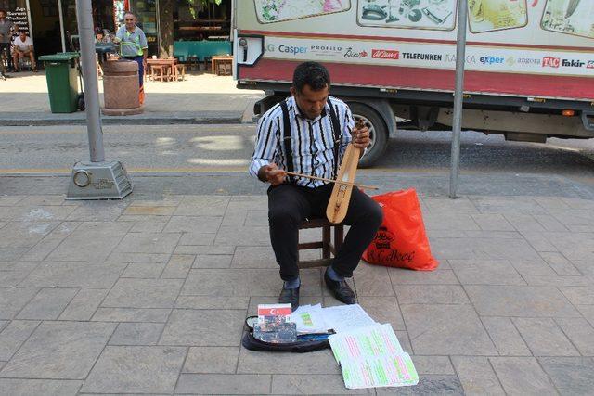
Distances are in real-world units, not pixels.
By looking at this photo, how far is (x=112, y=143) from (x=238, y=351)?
6.38 meters

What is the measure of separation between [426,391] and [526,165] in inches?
220

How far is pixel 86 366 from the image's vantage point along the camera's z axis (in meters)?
2.98

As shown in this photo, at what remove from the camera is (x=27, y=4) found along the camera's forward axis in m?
18.7

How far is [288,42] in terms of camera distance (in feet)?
22.8

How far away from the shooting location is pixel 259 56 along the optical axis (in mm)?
7066

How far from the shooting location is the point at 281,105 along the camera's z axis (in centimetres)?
365

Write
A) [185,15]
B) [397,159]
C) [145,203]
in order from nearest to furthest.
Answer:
[145,203] → [397,159] → [185,15]

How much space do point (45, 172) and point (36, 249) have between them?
2.66m

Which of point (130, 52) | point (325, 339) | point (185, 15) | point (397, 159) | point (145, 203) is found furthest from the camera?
point (185, 15)

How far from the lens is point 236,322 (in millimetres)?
3438

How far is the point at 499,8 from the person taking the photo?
6582mm

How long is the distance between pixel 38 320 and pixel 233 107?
8854 mm

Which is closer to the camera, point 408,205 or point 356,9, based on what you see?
point 408,205

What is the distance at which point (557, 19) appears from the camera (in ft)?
21.5

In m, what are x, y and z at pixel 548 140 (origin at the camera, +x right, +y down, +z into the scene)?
(3.75, -0.86, 9.34)

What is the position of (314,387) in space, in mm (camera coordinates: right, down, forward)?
(78, 863, 2848)

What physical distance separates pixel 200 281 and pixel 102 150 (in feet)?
7.74

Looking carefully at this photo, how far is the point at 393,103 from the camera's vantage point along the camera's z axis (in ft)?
24.2

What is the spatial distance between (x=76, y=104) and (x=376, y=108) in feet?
21.6

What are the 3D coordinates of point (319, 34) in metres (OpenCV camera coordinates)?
(0.25, -1.80, 6.88)

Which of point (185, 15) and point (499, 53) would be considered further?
point (185, 15)

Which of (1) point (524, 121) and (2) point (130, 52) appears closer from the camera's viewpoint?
(1) point (524, 121)
